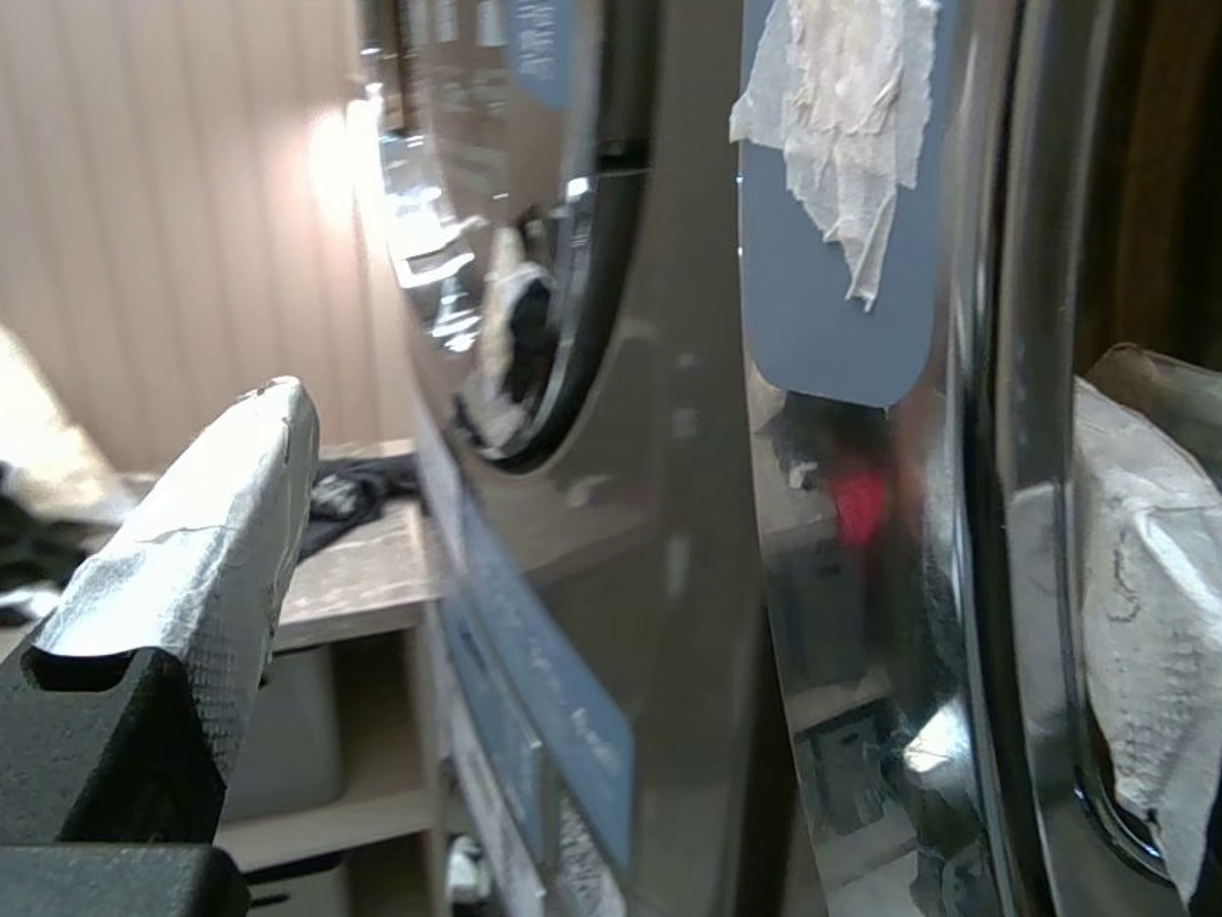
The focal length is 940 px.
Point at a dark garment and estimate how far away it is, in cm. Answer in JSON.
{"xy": [353, 485], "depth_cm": 128.6}
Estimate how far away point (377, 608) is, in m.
1.133
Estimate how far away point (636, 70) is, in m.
0.327
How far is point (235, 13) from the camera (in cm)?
124.4
